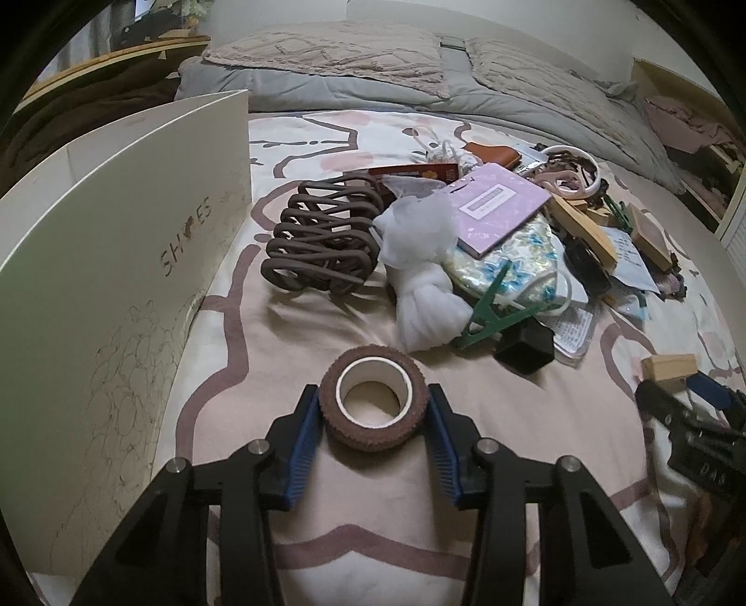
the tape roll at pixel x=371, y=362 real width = 4.1 cm.
